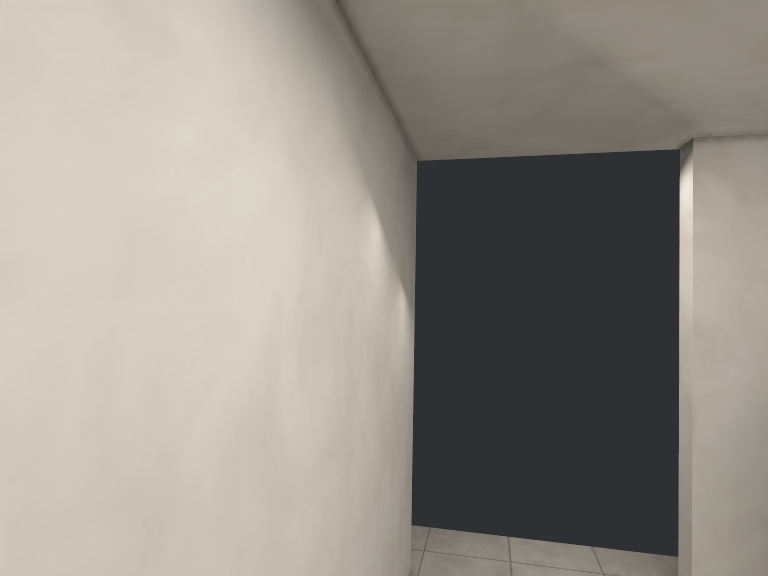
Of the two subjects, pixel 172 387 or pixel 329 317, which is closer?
pixel 172 387

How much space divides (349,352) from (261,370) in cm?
57.6

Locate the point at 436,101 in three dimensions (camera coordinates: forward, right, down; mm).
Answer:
(1910, 210, -745)

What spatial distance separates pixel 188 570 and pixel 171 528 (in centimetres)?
8.7

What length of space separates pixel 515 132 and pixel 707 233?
1021mm

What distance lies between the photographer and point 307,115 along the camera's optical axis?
1089mm

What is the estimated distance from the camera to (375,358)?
178.0 cm

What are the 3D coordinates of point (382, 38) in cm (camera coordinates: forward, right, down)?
(145.4, -0.5, -75.9)

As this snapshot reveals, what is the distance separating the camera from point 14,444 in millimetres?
422

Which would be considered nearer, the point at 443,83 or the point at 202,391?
the point at 202,391

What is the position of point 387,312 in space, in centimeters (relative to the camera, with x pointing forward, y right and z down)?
(198.2, 1.5, 10.2)

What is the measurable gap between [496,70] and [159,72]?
132.8 cm

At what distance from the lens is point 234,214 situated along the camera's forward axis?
78.2 centimetres

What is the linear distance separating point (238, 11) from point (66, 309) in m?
0.575

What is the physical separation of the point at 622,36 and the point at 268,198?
1209 millimetres

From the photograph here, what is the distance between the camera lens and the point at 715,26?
4.466 ft

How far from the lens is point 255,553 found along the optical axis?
868 millimetres

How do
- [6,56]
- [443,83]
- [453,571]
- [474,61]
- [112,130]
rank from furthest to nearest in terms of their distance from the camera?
[453,571] > [443,83] > [474,61] > [112,130] > [6,56]

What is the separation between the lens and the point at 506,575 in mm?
2627

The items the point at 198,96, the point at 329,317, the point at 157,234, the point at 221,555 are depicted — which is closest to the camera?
the point at 157,234

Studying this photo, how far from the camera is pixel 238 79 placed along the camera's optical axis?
78.9cm

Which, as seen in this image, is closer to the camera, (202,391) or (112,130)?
(112,130)

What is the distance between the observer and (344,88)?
1362 mm
